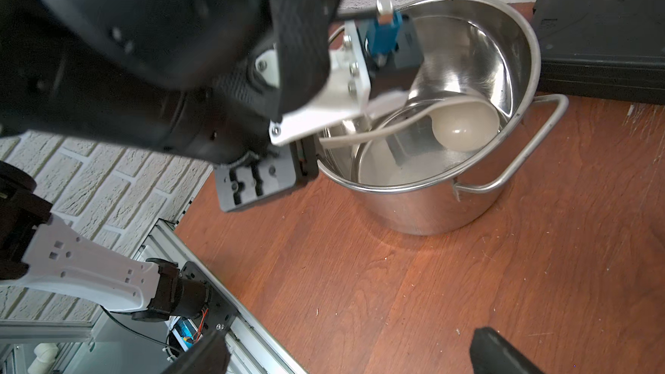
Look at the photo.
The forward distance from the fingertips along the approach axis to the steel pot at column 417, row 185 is 0.155 m.
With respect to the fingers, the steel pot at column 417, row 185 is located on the right.
